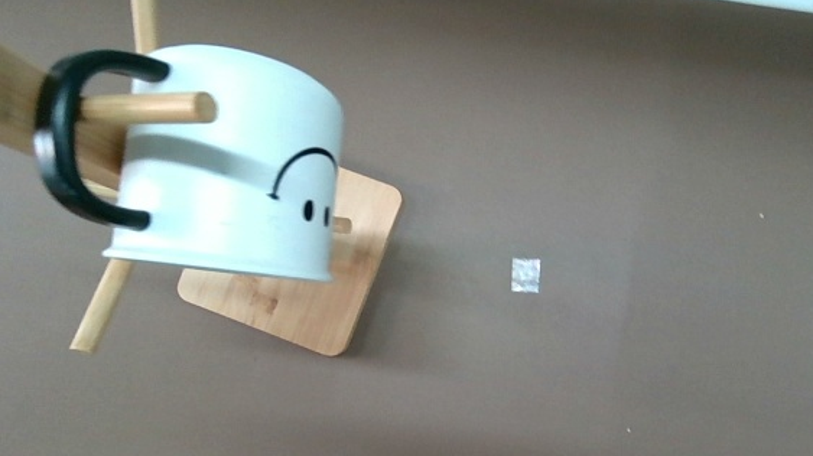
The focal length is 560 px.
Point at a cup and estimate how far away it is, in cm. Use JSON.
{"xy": [228, 194], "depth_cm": 21.6}
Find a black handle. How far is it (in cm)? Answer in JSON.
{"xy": [59, 98], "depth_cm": 18.4}
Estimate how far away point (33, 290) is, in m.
0.508
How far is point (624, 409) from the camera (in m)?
0.483
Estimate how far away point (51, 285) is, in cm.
50.8
